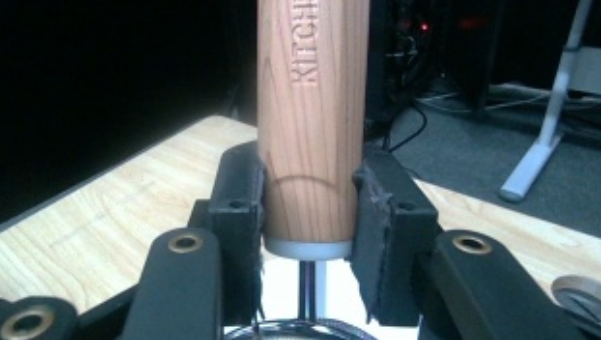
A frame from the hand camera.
Which object lies further away from the lens, the spot at (227, 10) or the spot at (478, 157)? -> the spot at (478, 157)
Tell me the distance from the camera to the spot at (437, 319). -> 7.3 cm
Find the depth of the spot at (172, 103). -> 133.7 cm
Are the camera and the spot at (286, 244) less than 4.4 cm apart? -> nope
Need depth of the spot at (428, 232) from the camera. -> 7.7 cm
